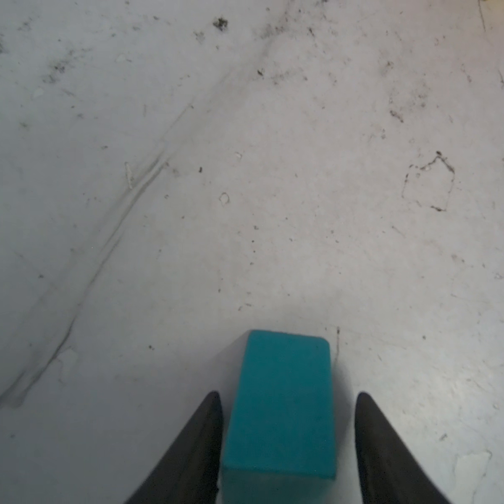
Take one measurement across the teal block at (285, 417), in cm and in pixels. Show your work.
True size: about 2.9 cm
Edge pixels: (231, 417), (333, 417)
Size in pixels = 333 - 231 = 102 px
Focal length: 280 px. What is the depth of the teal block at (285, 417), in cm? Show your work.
Depth = focal length * true size / size in pixels = 280 * 2.9 / 102 = 8.0 cm
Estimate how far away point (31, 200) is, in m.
0.11
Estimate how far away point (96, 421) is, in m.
0.10
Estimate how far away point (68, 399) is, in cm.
9.5
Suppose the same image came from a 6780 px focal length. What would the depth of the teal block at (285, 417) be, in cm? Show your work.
Depth = focal length * true size / size in pixels = 6780 * 2.9 / 102 = 192.8 cm
